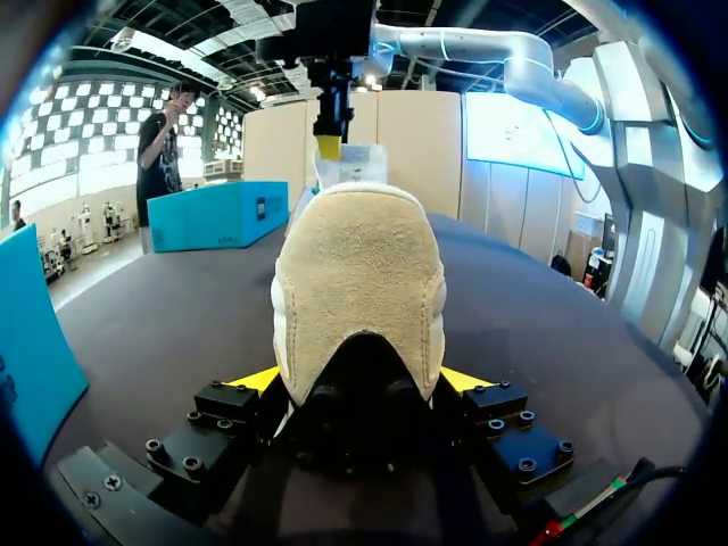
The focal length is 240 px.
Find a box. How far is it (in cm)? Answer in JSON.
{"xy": [229, 215], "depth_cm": 43.1}
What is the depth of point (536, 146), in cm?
130.0
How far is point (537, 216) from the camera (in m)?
2.051
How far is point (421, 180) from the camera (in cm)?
208.1
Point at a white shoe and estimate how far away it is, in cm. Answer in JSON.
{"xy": [357, 266], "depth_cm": 7.9}
